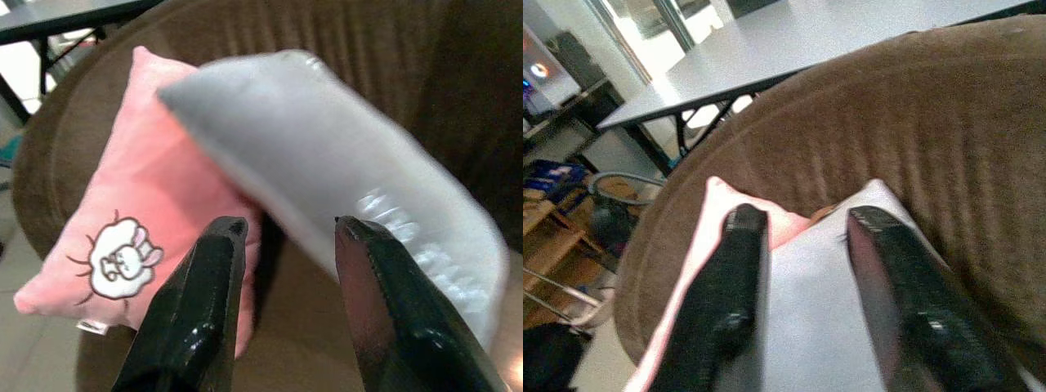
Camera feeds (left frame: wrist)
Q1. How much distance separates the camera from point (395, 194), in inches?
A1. 11 in from the camera.

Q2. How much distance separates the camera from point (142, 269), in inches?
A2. 14 in from the camera.

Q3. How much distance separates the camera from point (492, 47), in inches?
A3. 17 in from the camera.

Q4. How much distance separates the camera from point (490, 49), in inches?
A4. 17 in from the camera.

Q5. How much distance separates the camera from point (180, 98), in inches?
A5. 12 in from the camera.

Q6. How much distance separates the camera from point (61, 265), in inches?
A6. 14 in from the camera.

